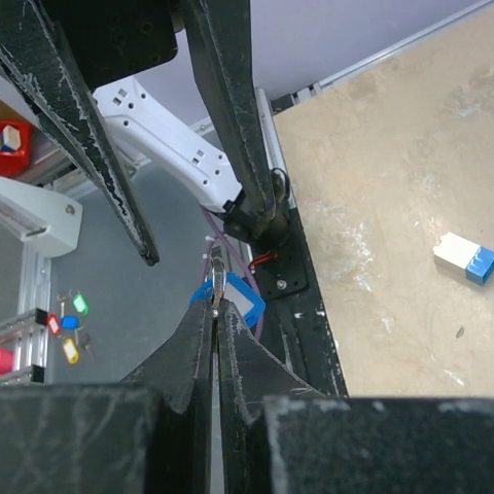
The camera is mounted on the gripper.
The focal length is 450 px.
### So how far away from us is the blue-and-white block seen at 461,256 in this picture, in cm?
Close to 50.0 centimeters.

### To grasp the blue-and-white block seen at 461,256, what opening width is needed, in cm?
3.9 centimeters, roughly.

